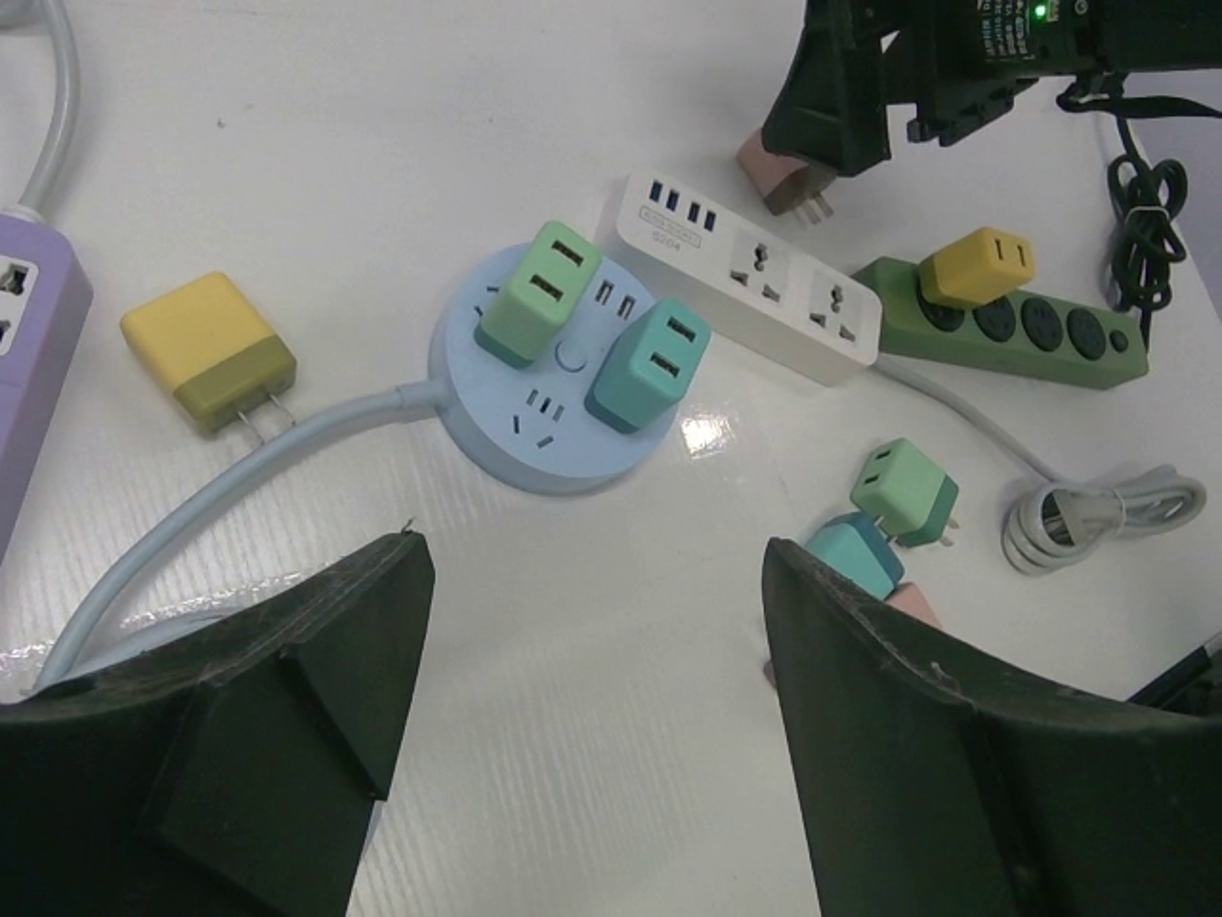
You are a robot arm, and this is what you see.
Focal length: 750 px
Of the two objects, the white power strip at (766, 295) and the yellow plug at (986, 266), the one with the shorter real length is the yellow plug.
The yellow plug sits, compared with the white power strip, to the right in the photo.
